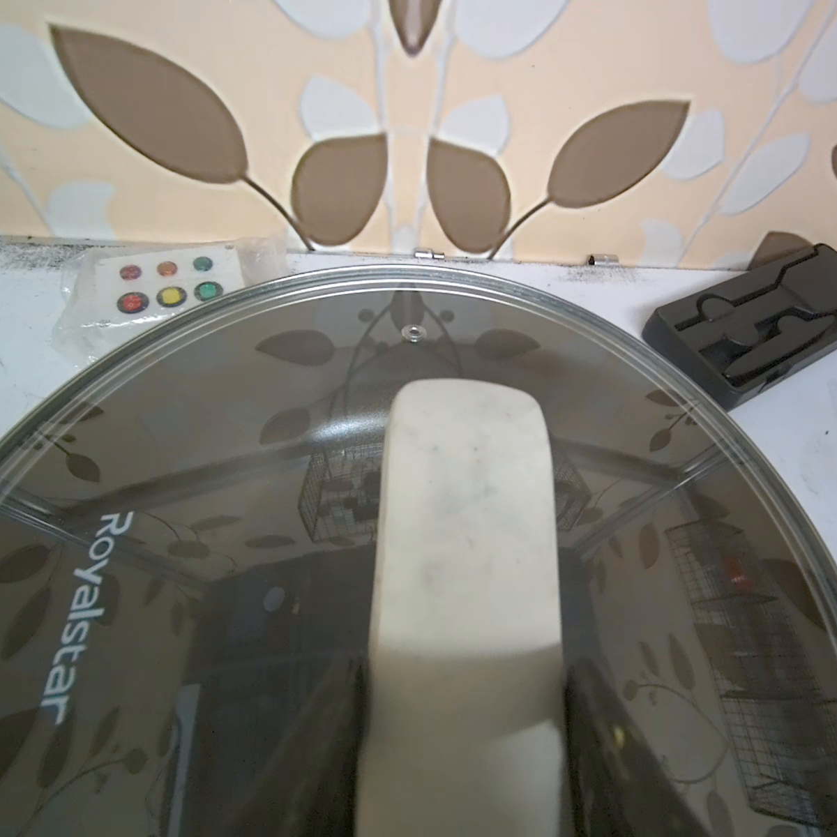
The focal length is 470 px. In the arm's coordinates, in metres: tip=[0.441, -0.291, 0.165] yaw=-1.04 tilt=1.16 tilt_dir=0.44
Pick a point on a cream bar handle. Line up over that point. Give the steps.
Cream bar handle: pixel (466, 508)
Where the gripper would land: (467, 680)
Gap right in the image ~ -0.004 m
Gap up in the image ~ 0.028 m
Image right, in the arm's axes = (cos(yaw), sin(yaw)) = (cos(-1.04), sin(-1.04)) = (0.506, -0.862)
Image up, in the arm's axes = (-sin(yaw), cos(yaw)) = (0.862, 0.506)
Move = gap right * image right + gap up * image up = -0.004 * (0.506, -0.862) + 0.028 * (0.862, 0.506) = (0.022, 0.018) m
Goal = tip + move = (0.441, -0.291) + (0.022, 0.018) = (0.463, -0.273) m
Distance to move = sqrt(0.022**2 + 0.018**2) = 0.028 m
Lined up before the move (within 0.02 m)? 0.028 >= 0.02, so no
